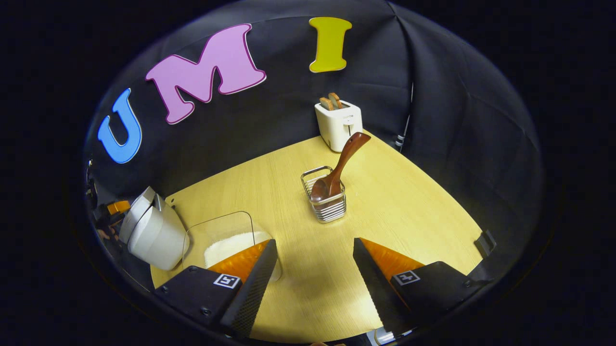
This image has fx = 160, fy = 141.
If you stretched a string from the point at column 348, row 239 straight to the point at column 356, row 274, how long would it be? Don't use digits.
Ten centimetres.

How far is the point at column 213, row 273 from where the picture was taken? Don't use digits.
Seven centimetres.

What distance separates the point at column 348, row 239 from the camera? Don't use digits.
Thirty-two centimetres.

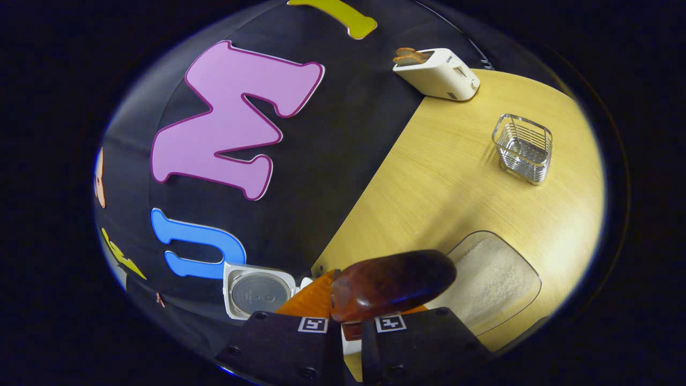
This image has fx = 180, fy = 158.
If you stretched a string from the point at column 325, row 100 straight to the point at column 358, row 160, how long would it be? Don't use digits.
Twenty-two centimetres.

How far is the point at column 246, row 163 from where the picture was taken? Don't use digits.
Thirty-one centimetres.

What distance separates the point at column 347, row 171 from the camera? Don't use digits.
Fifty centimetres.

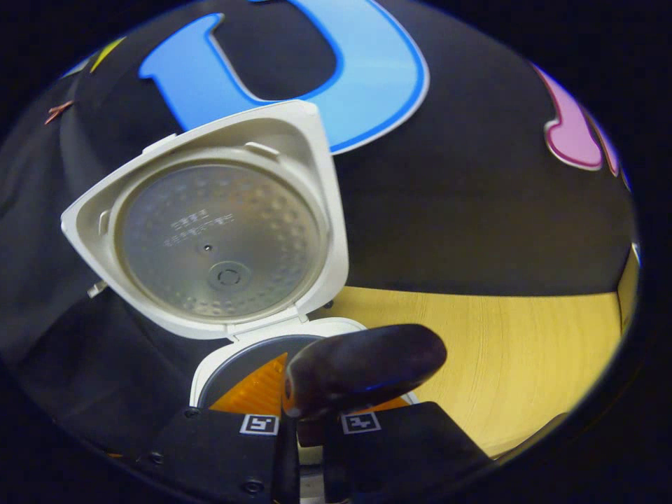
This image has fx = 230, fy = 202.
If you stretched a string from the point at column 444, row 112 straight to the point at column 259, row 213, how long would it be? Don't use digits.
Nineteen centimetres.

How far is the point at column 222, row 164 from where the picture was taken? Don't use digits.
Thirteen centimetres.

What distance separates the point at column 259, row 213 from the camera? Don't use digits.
Sixteen centimetres.

